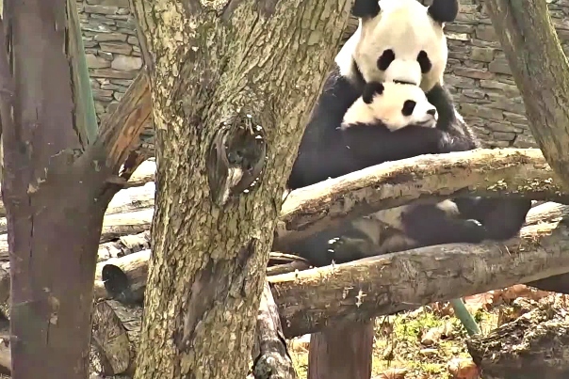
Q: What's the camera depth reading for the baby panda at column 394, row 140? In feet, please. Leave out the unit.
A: 12.6
